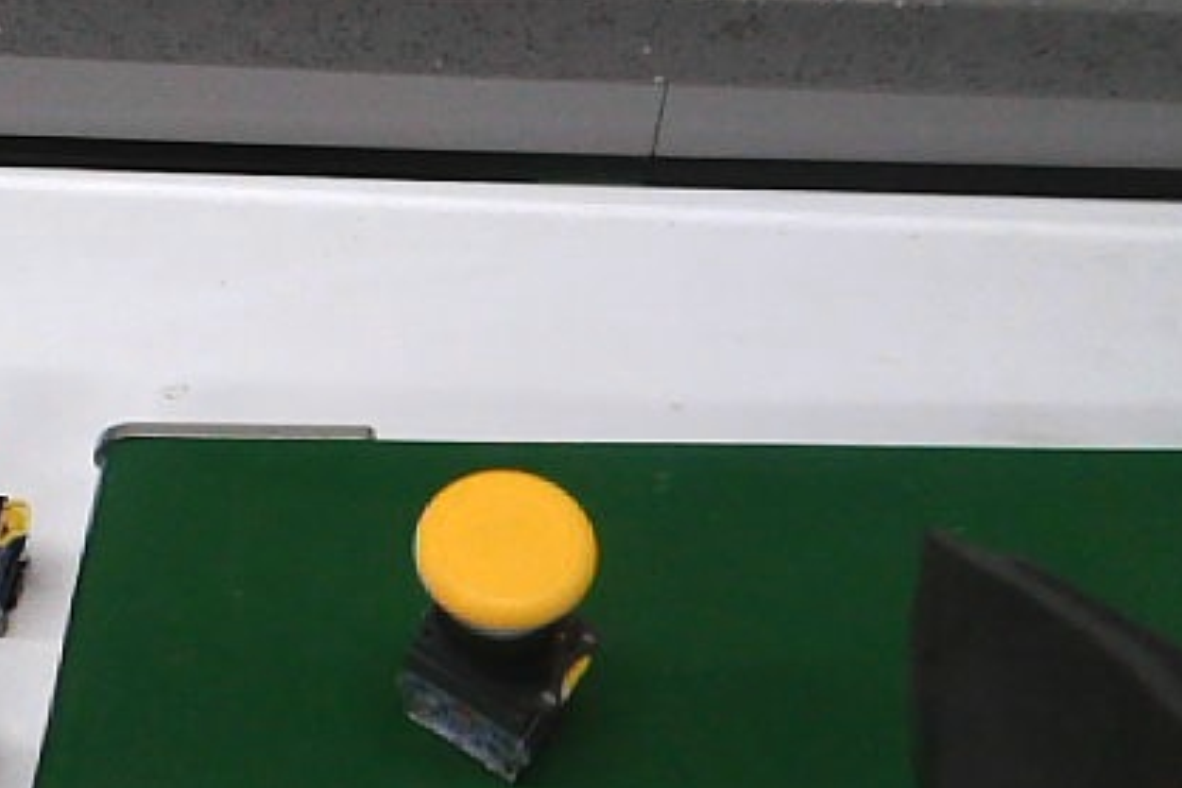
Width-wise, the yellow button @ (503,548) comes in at 3.8 cm.
